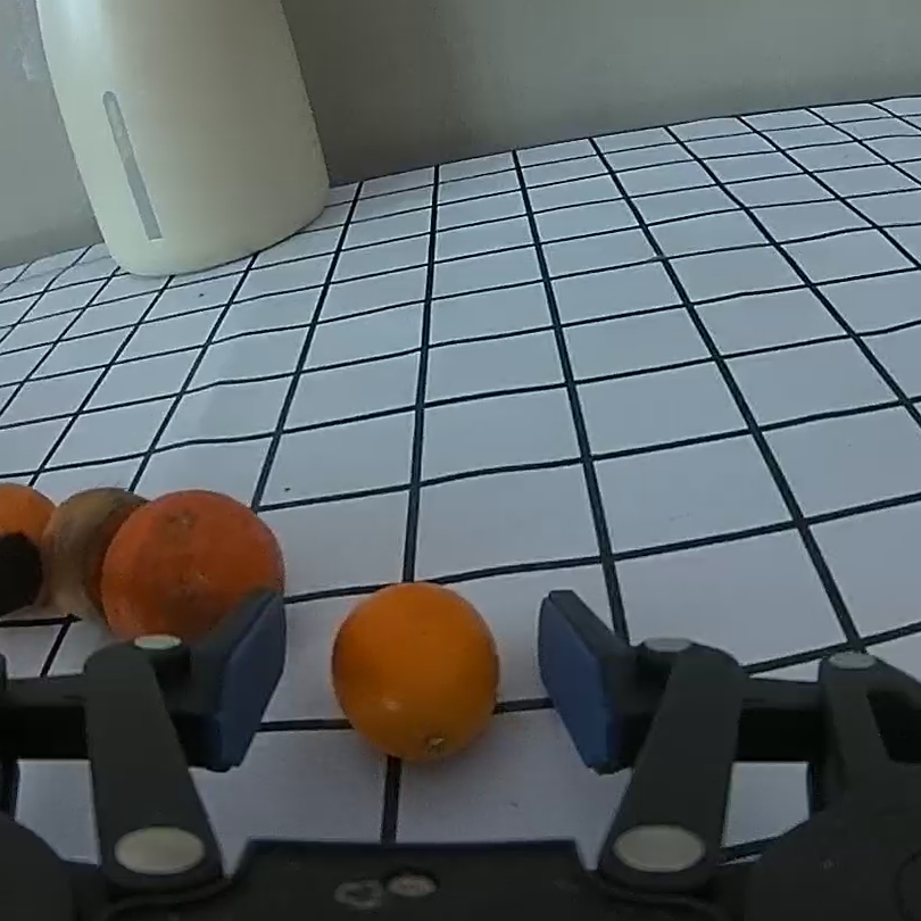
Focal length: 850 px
the smooth little orange at [416, 669] physical width	28 mm
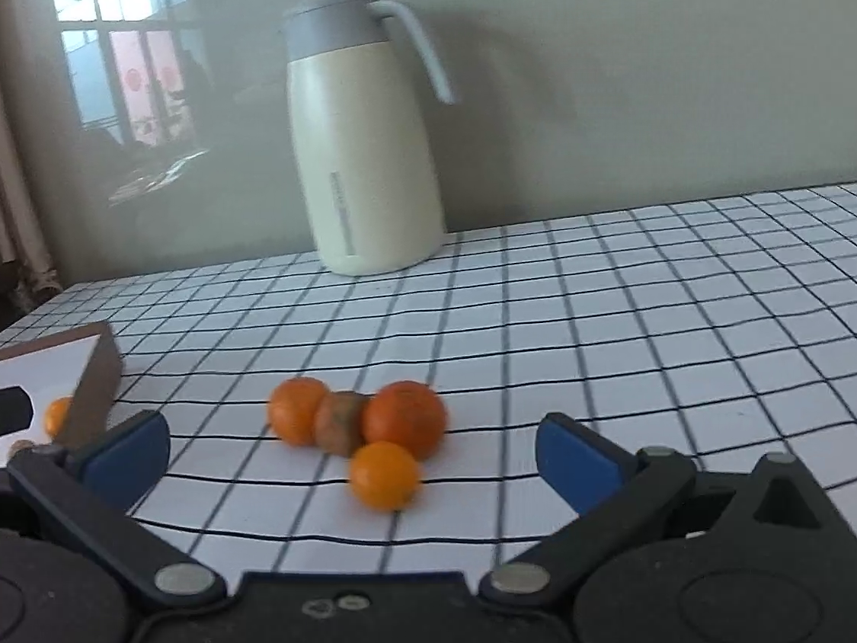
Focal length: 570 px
the brownish fruit at [340, 423] physical width	25 mm
